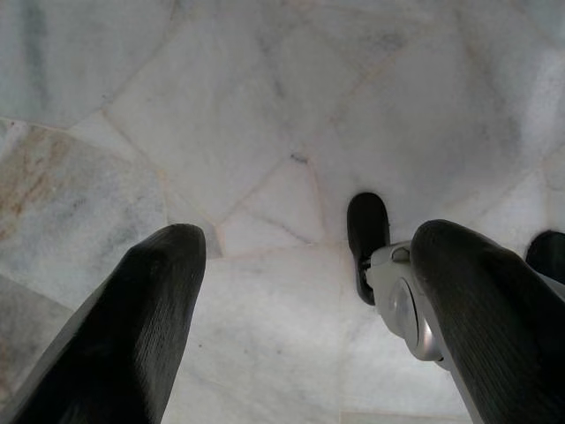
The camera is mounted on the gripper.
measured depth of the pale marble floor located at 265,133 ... 26.1 in.
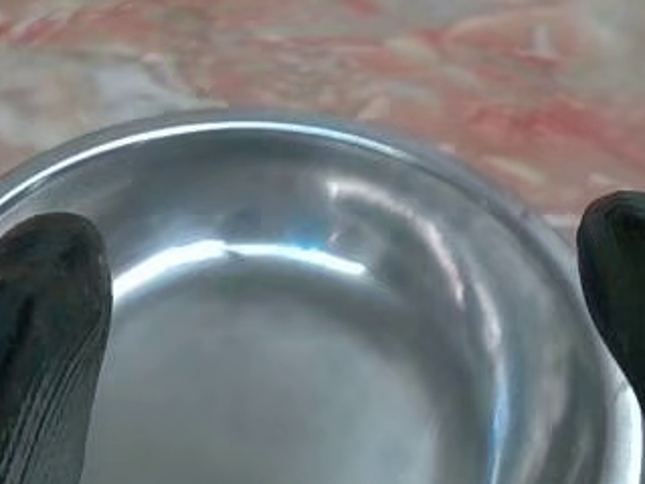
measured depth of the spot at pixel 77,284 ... 3.4 in.
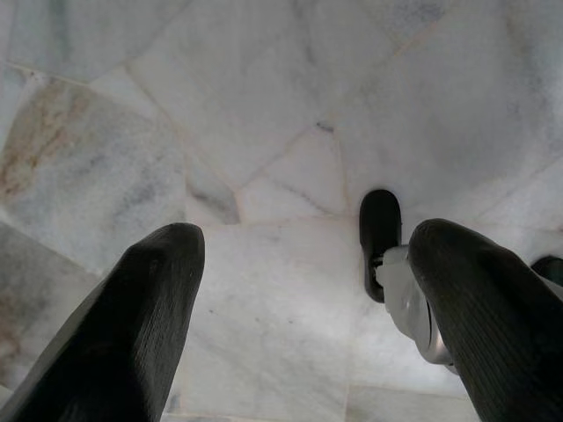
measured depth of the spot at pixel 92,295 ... 2.7 in.
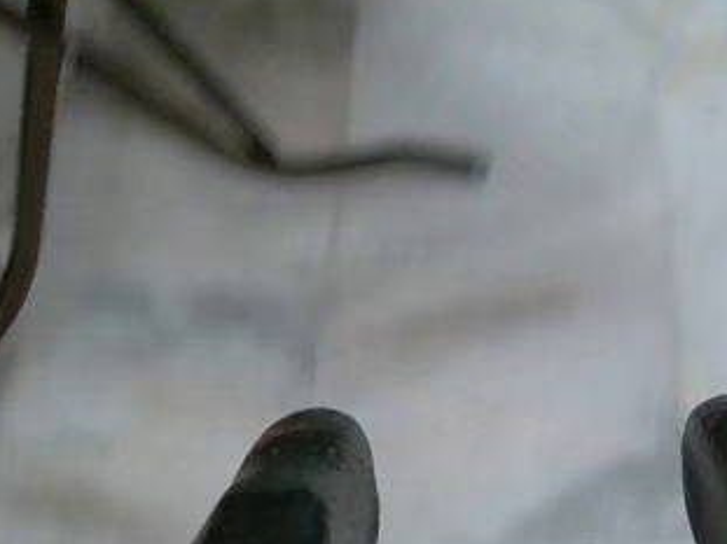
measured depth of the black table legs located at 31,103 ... 26.7 in.
